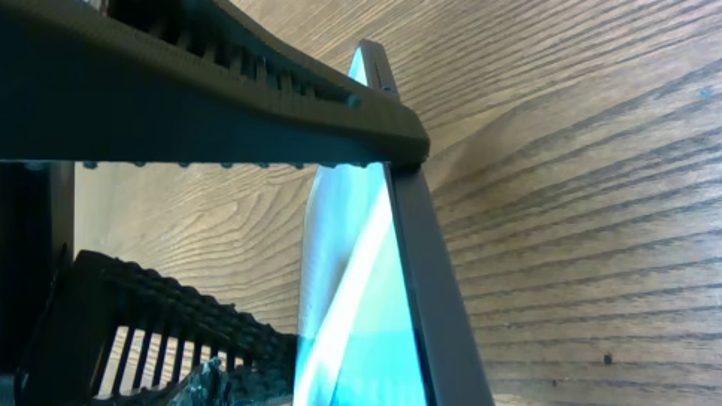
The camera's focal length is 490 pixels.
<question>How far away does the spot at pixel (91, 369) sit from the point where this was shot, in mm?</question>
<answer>About 116 mm.</answer>
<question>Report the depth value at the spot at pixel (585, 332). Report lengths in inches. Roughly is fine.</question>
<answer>About 7 in.</answer>
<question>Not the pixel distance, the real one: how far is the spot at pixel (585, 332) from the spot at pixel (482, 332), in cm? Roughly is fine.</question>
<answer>About 4 cm.</answer>
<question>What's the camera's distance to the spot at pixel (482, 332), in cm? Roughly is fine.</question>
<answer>About 20 cm.</answer>
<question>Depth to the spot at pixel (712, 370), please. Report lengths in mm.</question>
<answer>About 145 mm.</answer>
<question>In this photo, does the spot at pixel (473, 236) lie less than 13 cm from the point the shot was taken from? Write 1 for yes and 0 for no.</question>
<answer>0</answer>
